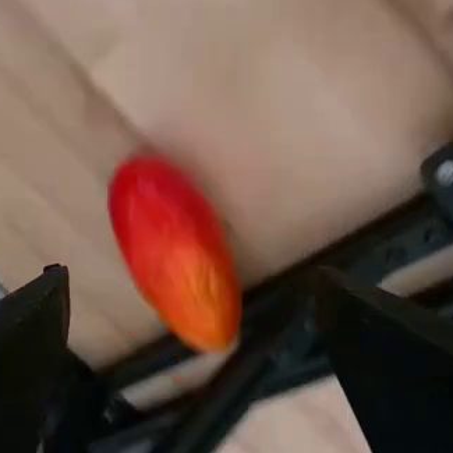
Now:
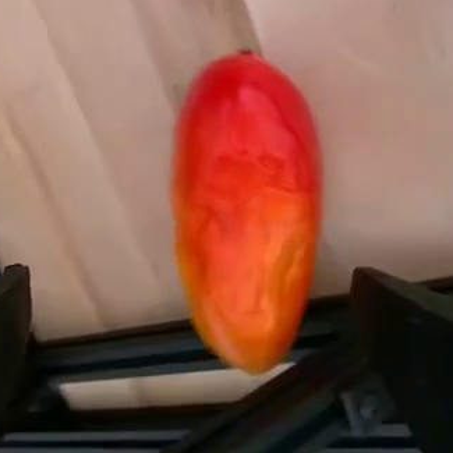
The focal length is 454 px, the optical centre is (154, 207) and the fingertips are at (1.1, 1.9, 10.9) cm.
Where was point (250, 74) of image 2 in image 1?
[139, 172]
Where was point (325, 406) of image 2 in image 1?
[260, 361]
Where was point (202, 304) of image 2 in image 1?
[170, 321]
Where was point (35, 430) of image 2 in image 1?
[112, 433]
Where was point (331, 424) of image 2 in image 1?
[267, 371]
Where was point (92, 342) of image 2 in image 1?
[129, 360]
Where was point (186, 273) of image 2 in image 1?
[154, 308]
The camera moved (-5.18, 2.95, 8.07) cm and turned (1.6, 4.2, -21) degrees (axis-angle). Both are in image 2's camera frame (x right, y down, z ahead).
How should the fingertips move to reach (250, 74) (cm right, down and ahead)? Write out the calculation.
Match in image 1: (139, 172)
Lens distortion: small
With the camera's turn undone = (139, 172) rotated by (-1.6, -4.2, 21) degrees = (118, 175)
Parallax in x = 118 - 250 = -132 px
Pixels from centre = 118 - 154 = -36 px
Depth = (focal length * move right - pixels from centre * move ahead) / parallax = (454 * (-5.18) - (-36) * 8.07) / (-132) = (-2351.72 - (-290.52)) / (-132) = -2061.2 / (-132) = 15.6 cm
Right of the camera = (x - centre x) * depth / focal length = (250 - 154) * 15.6 / 454 = 3.3 cm
Down from the camera = (y - centre y) * depth / focal length = (74 - 207) * 15.6 / 454 = -4.6 cm
Offset = (right, down, depth) - fingertips = (3.3, -4.6, 15.6) - (1.1, 1.9, 10.9) = (2.2, -6.5, 4.7) cm
Is that point where the fingertips would close? no
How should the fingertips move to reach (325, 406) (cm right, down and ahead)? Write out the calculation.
Match in image 1: (260, 361)
Lens distortion: small
With the camera's turn undone = (260, 361) rotated by (-1.6, -4.2, 21) degrees = (163, 395)
Parallax in x = 163 - 325 = -162 px
Pixels from centre = 163 - 154 = 9 px
Depth = (focal length * move right - pixels from centre * move ahead) / parallax = (454 * (-5.18) - 9 * 8.07) / (-162) = (-2351.72 - 72.63) / (-162) = -2424.35 / (-162) = 15.0 cm
Right of the camera = (x - centre x) * depth / focal length = (325 - 154) * 15.0 / 454 = 5.6 cm
Down from the camera = (y - centre y) * depth / focal length = (406 - 207) * 15.0 / 454 = 6.6 cm
Offset = (right, down, depth) - fingertips = (5.6, 6.6, 15.0) - (1.1, 1.9, 10.9) = (4.5, 4.7, 4.1) cm
Is that point where the fingertips would close? no
